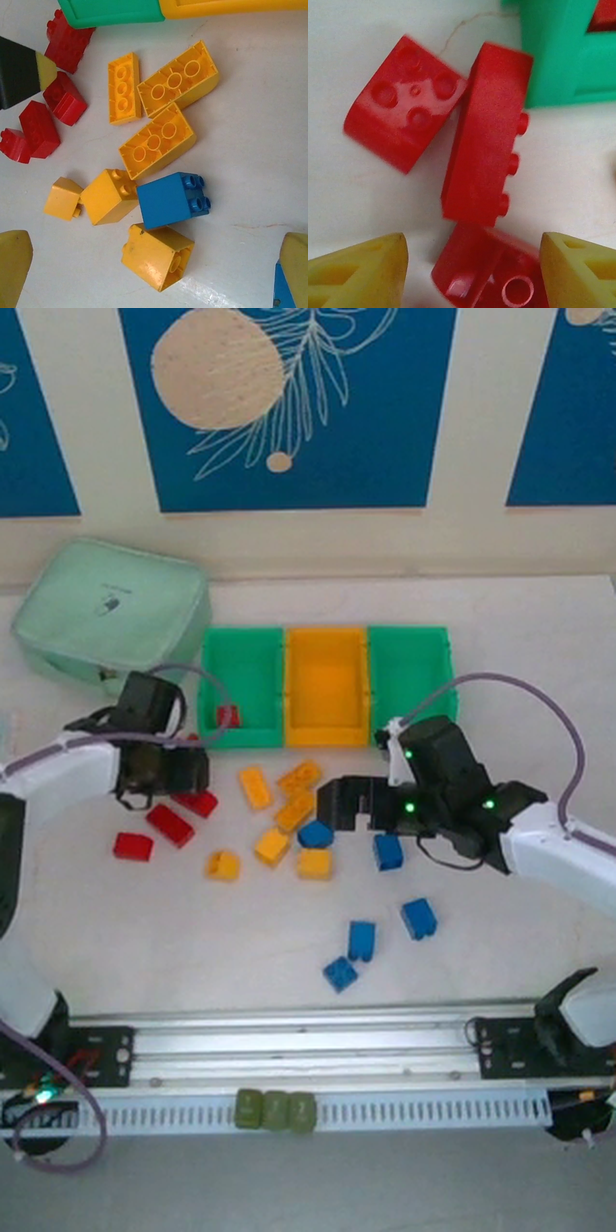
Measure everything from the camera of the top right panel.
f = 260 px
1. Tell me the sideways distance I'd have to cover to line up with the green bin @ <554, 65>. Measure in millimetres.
25 right
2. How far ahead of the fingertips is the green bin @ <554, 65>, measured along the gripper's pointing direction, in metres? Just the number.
0.015
